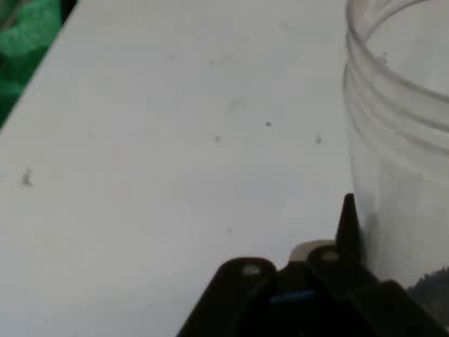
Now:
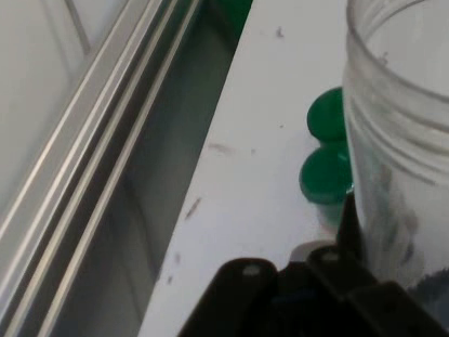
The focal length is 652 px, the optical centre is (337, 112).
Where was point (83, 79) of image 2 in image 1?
out of view
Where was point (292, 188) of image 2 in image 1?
out of view
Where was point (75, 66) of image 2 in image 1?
out of view
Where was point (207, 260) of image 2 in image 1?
out of view
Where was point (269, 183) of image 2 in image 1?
out of view
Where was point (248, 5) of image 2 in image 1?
hidden
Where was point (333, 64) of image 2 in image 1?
[89, 234]
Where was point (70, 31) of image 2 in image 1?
out of view
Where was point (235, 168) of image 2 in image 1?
out of view
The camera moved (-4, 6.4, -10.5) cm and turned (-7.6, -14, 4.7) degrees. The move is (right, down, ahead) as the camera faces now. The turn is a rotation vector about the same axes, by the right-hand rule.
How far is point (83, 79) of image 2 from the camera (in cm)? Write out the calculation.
Match in image 1: out of view, so can't triangulate
Estimated depth ≈ 64.2 cm
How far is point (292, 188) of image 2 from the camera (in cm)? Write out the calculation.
Match in image 1: out of view, so can't triangulate
Estimated depth ≈ 44.6 cm
